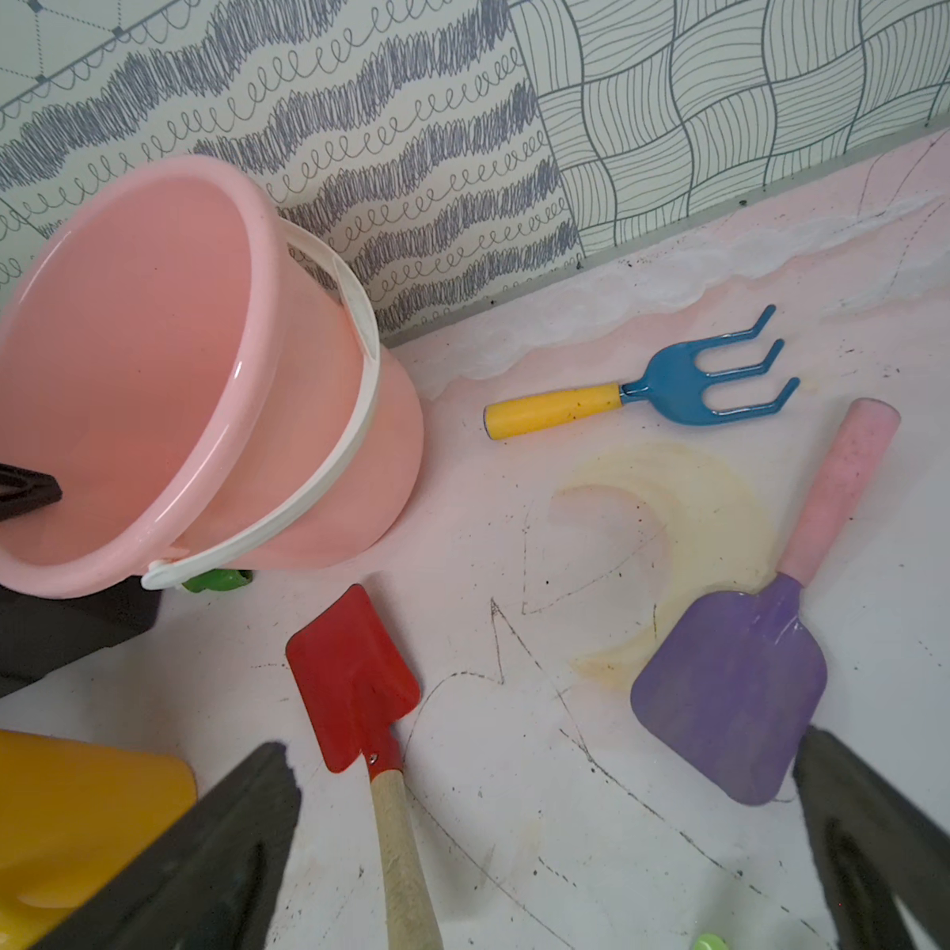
<question>Tap the yellow handle at 517,417 on its side farthest from the pink handle at 871,423. Does it scoot left or right as the camera sees it?
1: right
2: left</question>
<answer>1: right</answer>
<question>If the pink handle at 871,423 were dragged vertically to the bottom of the photo, would the bottom-left quarter contain it?
1: yes
2: no</question>
<answer>2: no</answer>
